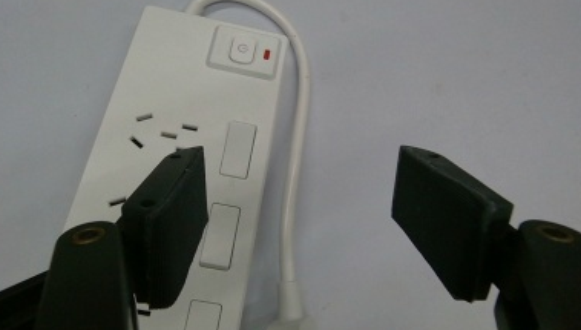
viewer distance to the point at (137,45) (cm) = 17.7
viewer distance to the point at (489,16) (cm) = 26.1
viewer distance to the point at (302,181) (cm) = 19.3
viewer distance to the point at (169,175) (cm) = 8.6
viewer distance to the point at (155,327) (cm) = 13.7
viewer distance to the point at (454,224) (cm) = 8.2
